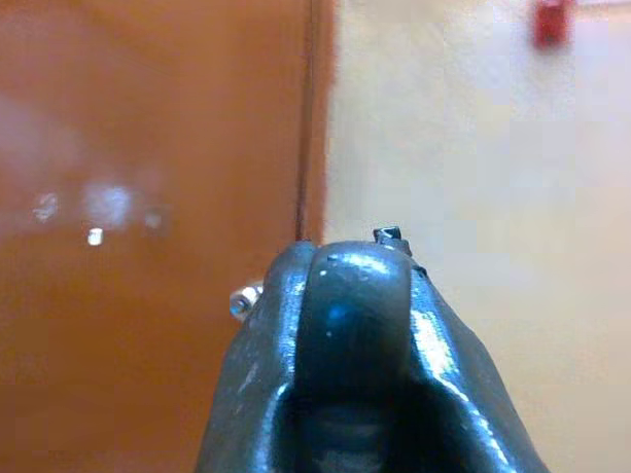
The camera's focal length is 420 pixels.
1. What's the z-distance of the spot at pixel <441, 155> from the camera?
about 607 millimeters
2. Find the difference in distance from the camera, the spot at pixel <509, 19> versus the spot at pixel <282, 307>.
about 517 millimeters
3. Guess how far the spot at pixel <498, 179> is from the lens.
about 584 millimeters
